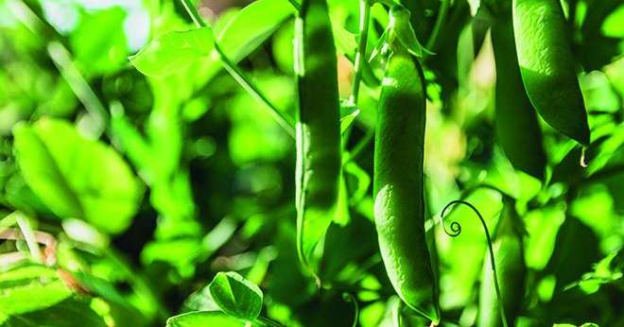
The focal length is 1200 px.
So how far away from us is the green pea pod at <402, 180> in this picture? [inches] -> 12.1 inches.
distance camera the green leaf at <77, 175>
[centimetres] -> 40.6 centimetres.
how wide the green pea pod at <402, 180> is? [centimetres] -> 1.2 centimetres.
